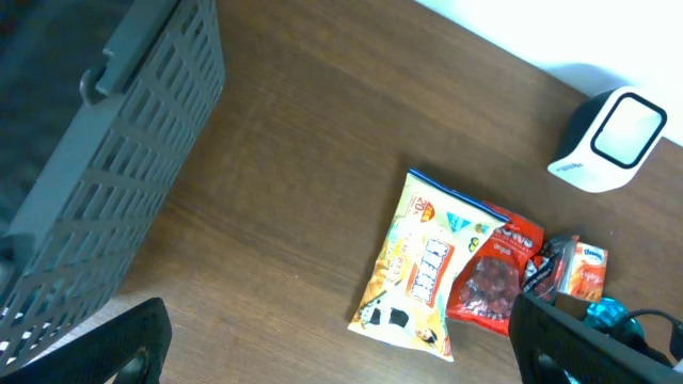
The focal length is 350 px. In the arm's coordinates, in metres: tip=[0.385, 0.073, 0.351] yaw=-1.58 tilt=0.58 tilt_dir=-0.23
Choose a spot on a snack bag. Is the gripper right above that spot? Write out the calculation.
Snack bag: at (444, 223)
Where the gripper would land: (302, 249)
Error right in the image ≈ 0.174 m
Error up in the image ≈ 0.036 m
Image right, in the arm's axes = (cos(yaw), sin(yaw)) = (cos(-1.58), sin(-1.58)) = (-0.009, -1.000)
Image up, in the arm's axes = (-sin(yaw), cos(yaw)) = (1.000, -0.009)
Move = error right × image right + error up × image up = 0.174 × (-0.009, -1.000) + 0.036 × (1.000, -0.009) = (0.034, -0.174) m
Target = tip + move = (0.385, 0.073) + (0.034, -0.174) = (0.419, -0.101) m
Length of the move = √(0.034² + (-0.174)²) = 0.177 m
Lined up (within 0.02 m)? 0.177 ≥ 0.02, so no
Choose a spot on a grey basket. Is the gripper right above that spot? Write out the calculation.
Grey basket: at (83, 214)
Where the gripper would land: (302, 249)
Error right in the image ≈ -0.156 m
Error up in the image ≈ 0.033 m
Image right, in the arm's axes = (cos(yaw), sin(yaw)) = (cos(-1.58), sin(-1.58)) = (-0.009, -1.000)
Image up, in the arm's axes = (-sin(yaw), cos(yaw)) = (1.000, -0.009)
Move = error right × image right + error up × image up = -0.156 × (-0.009, -1.000) + 0.033 × (1.000, -0.009) = (0.034, 0.156) m
Target = tip + move = (0.385, 0.073) + (0.034, 0.156) = (0.419, 0.229) m
Length of the move = √(0.034² + 0.156²) = 0.160 m
Lined up (within 0.02 m)? 0.160 ≥ 0.02, so no
